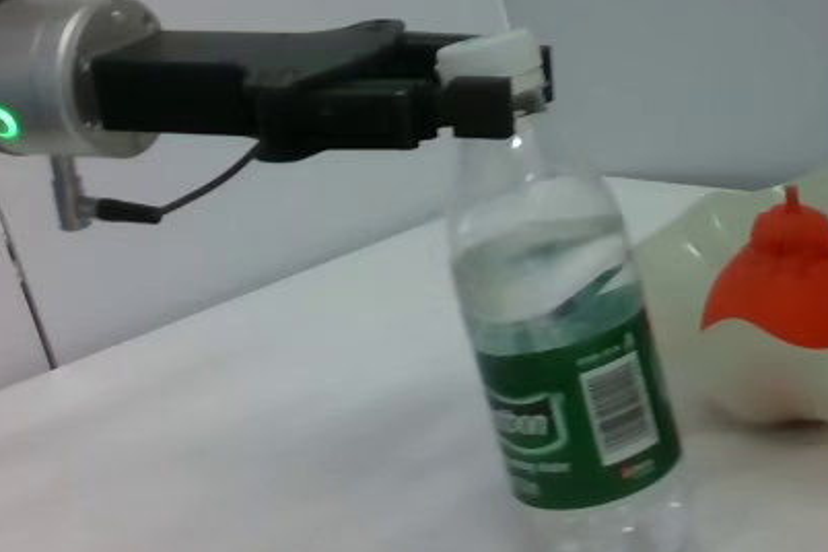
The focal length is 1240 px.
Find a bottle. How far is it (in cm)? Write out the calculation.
Pixel: (548, 291)
Endpoints: (467, 333), (641, 289)
Size in pixels = √((641 − 467)² + (333 − 289)²) = 179 px
Actual size ≈ 5.9 cm
Depth = focal length × actual size ÷ size in pixels = 1240 × 5.9 ÷ 179 = 40.9 cm
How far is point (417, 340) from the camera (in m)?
0.712
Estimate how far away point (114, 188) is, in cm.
86.8
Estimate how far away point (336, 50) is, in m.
0.409
